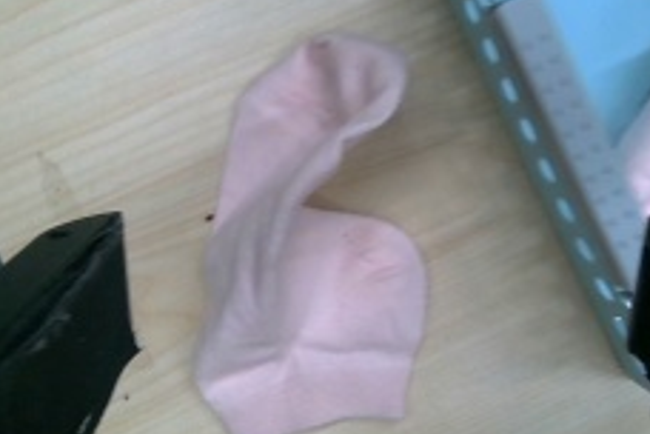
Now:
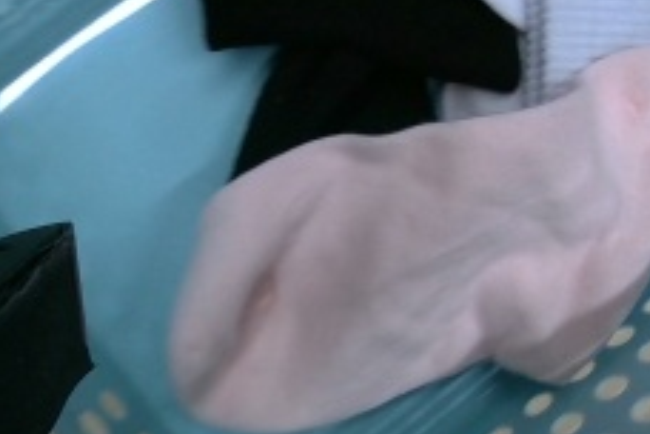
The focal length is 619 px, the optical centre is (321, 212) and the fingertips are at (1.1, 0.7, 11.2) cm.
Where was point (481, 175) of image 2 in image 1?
out of view
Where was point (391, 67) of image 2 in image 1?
out of view
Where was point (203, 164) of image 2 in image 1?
[649, 49]
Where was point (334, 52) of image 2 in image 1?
out of view
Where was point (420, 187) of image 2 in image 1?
out of view
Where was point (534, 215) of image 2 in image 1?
out of view
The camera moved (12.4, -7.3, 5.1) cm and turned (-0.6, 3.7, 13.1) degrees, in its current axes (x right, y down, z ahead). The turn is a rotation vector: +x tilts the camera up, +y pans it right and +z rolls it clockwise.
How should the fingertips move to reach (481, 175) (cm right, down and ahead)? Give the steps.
Match in image 1: out of view, so can't triangulate
Estimated depth ≈ 15.4 cm
Right of the camera = (x - centre x) * depth / focal length = (481 - 321) * 15.4 / 619 = 4.0 cm
Down from the camera = (y - centre y) * depth / focal length = (175 - 212) * 15.4 / 619 = -0.9 cm
From the fingertips = (right, down, depth) - fingertips = (4.0, -0.9, 15.4) - (1.1, 0.7, 11.2) = (2.9, -1.6, 4.2) cm
If I closed now, would that point be between the fingertips? no
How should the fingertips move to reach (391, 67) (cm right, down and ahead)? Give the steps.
Match in image 1: out of view, so can't triangulate
Estimated depth ≈ 17.3 cm
Right of the camera = (x - centre x) * depth / focal length = (391 - 321) * 17.3 / 619 = 2.0 cm
Down from the camera = (y - centre y) * depth / focal length = (67 - 212) * 17.3 / 619 = -4.1 cm
From the fingertips = (right, down, depth) - fingertips = (2.0, -4.1, 17.3) - (1.1, 0.7, 11.2) = (0.9, -4.8, 6.1) cm
If I closed now, would that point be between the fingertips? no
